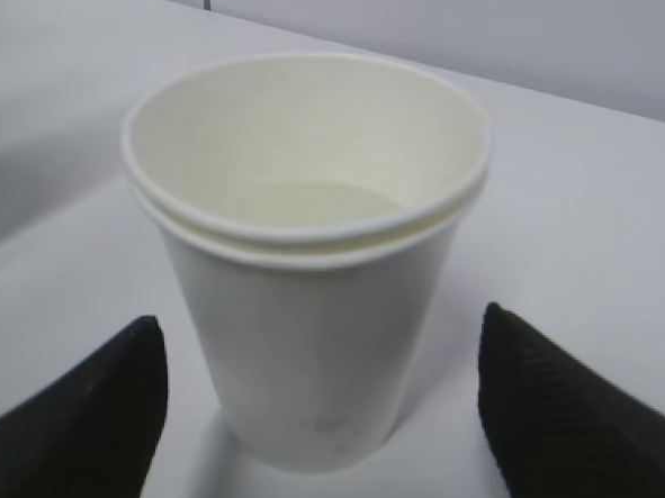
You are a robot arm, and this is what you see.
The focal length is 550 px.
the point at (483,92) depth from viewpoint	13 in
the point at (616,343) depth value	7 in
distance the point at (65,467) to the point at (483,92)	12 in
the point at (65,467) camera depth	3 in
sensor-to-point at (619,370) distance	7 in
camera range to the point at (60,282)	8 in
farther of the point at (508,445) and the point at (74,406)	the point at (508,445)
